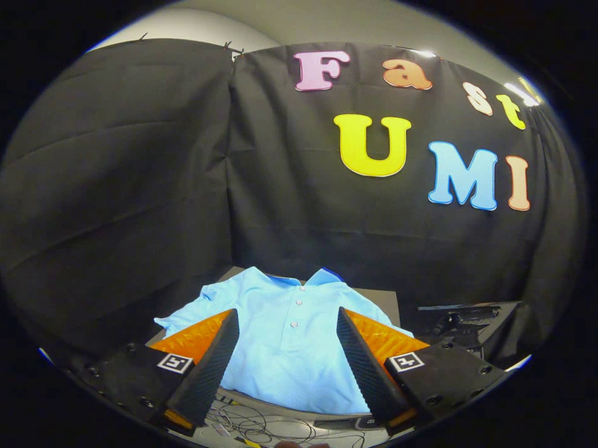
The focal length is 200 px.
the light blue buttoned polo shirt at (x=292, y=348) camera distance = 20.7cm
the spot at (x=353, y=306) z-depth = 28.9cm
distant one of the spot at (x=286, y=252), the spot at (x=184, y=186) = the spot at (x=286, y=252)
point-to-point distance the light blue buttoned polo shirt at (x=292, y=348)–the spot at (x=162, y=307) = 76.3cm
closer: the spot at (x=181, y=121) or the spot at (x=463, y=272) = the spot at (x=181, y=121)
